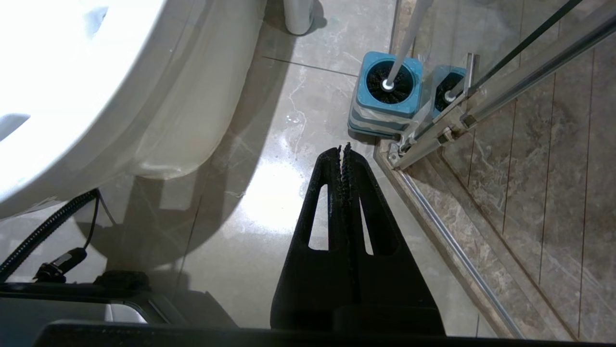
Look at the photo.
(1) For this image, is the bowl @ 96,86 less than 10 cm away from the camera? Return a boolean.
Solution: False
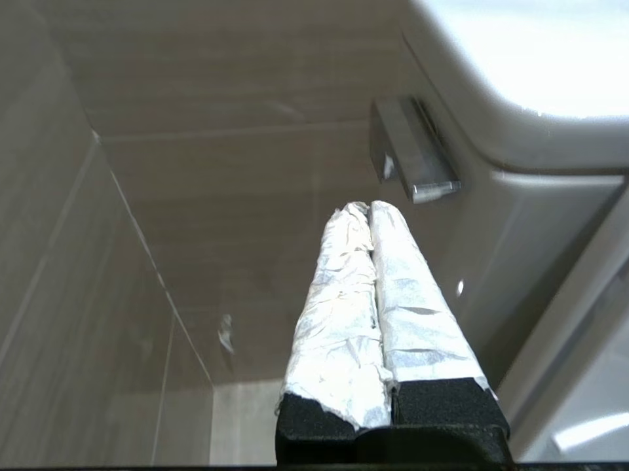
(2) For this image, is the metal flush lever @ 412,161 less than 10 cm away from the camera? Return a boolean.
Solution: False
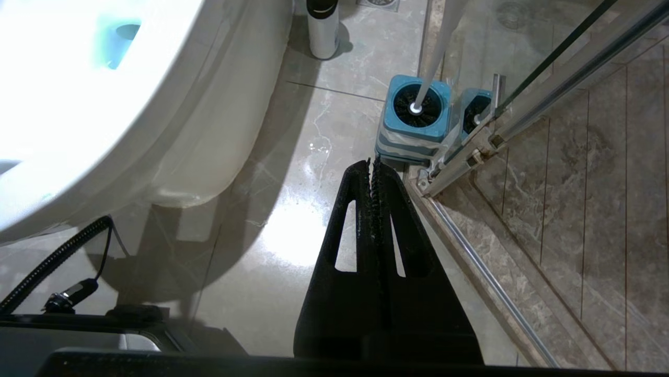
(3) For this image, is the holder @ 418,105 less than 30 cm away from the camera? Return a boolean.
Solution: False
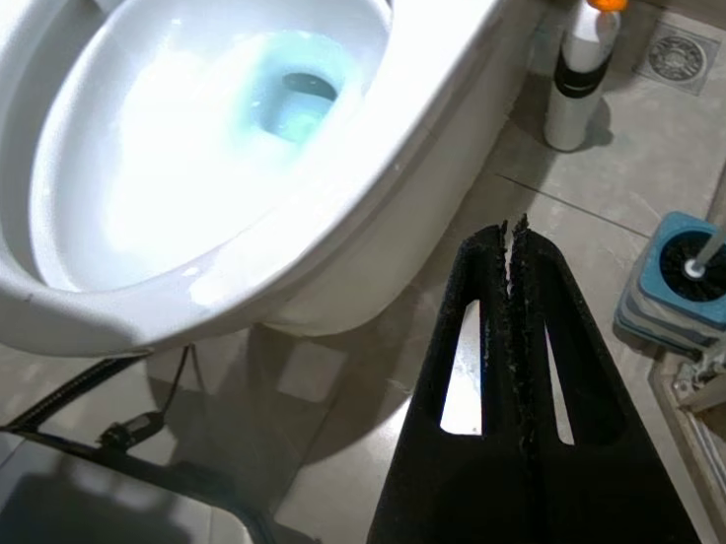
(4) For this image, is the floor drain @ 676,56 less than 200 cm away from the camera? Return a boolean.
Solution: True
